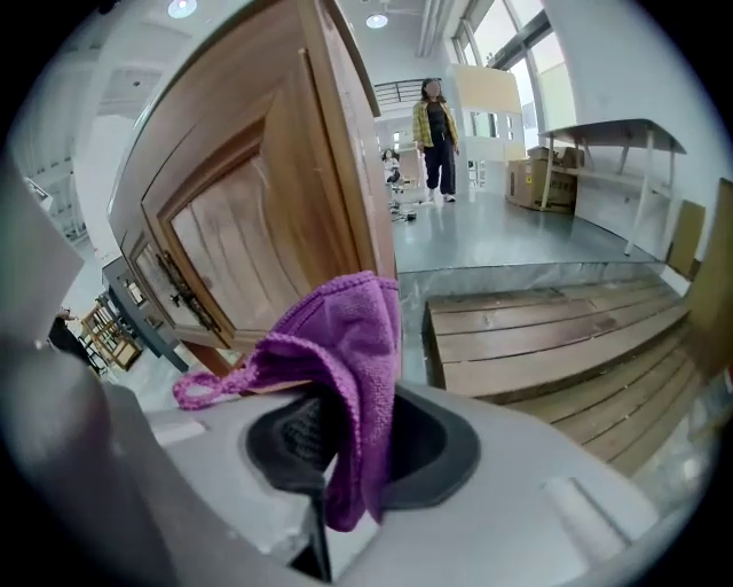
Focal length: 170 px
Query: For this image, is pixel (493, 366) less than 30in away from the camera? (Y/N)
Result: Y.
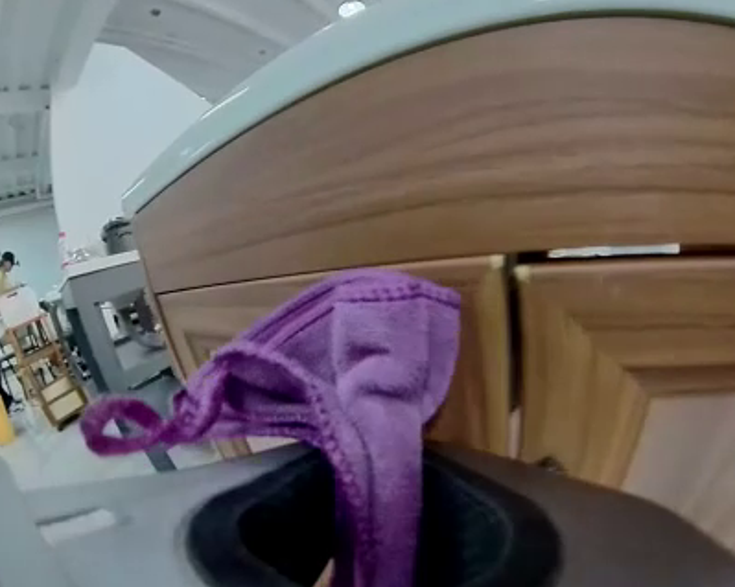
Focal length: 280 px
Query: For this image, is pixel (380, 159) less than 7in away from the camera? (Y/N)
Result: Y.
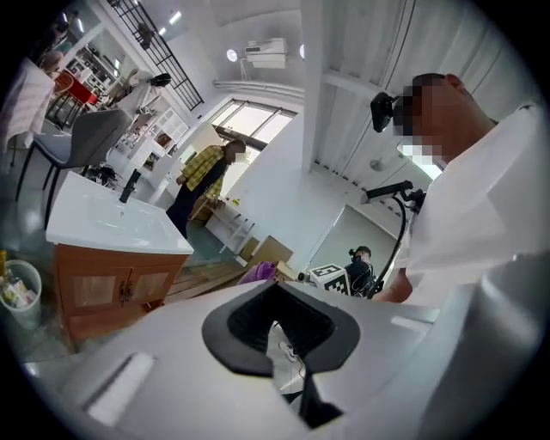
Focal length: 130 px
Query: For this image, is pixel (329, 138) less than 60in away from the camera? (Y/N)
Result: N.
